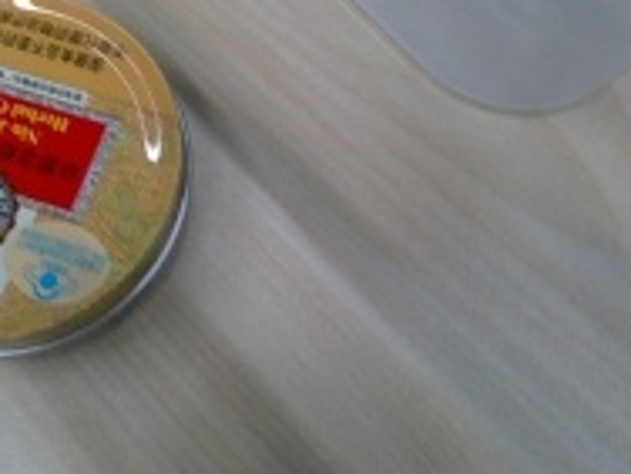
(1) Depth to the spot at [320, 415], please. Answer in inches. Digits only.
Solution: 5.7
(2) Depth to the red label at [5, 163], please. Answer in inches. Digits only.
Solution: 5.1
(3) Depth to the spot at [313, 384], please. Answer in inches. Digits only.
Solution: 5.8
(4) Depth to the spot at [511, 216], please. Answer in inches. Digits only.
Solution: 6.3
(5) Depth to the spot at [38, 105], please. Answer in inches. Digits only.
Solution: 5.2
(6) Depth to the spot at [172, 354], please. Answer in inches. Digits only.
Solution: 5.7
